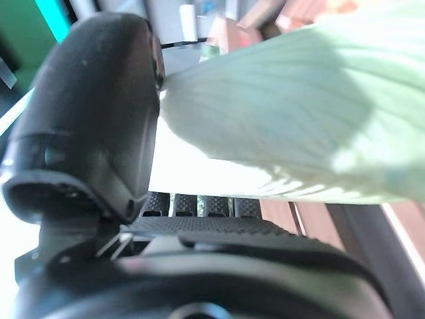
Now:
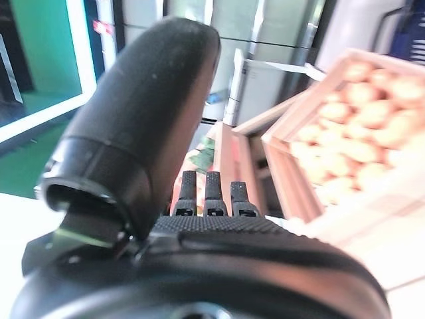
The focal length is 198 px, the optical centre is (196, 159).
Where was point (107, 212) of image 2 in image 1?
on the gripper
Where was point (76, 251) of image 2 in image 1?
on the gripper
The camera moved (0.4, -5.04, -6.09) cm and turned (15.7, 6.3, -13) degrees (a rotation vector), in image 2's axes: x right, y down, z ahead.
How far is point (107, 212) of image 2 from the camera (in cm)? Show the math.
In image 1: it moves with the camera, so can't triangulate
Depth by eye ≈ 5.6 cm
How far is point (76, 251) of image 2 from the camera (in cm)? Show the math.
In image 1: it moves with the camera, so can't triangulate
Depth by eye ≈ 5.2 cm
